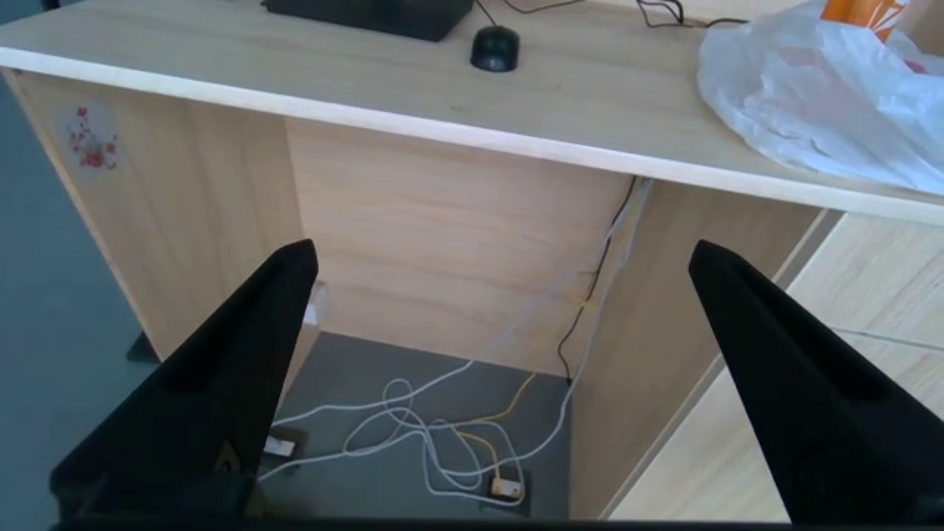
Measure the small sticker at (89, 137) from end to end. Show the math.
Real size: about 7.4 cm
Endpoints: (79, 107), (101, 173)
Size in pixels = sqrt((101 - 79)^2 + (173 - 107)^2) = 70 px
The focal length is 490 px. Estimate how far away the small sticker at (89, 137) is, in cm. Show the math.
Depth = focal length * real size / size in pixels = 490 * 7.4 / 70 = 51.8 cm
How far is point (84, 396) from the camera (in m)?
1.260
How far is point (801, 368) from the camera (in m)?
0.087
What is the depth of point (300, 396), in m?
1.256
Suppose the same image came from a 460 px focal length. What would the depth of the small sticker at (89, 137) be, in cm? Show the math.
Depth = focal length * real size / size in pixels = 460 * 7.4 / 70 = 48.6 cm
